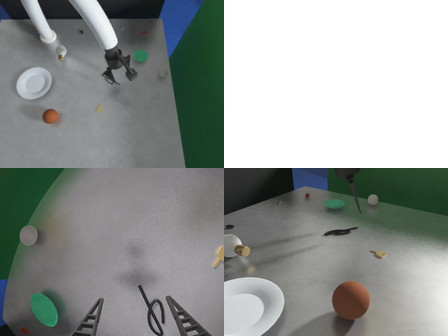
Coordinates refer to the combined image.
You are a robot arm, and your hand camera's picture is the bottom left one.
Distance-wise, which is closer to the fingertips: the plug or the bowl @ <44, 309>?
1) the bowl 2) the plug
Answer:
1
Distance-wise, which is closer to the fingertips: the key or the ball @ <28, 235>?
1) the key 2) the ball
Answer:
1
